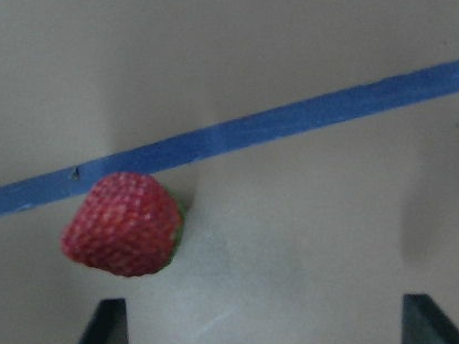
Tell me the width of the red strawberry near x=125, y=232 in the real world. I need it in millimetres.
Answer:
33
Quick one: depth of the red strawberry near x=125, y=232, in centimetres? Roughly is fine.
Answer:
15
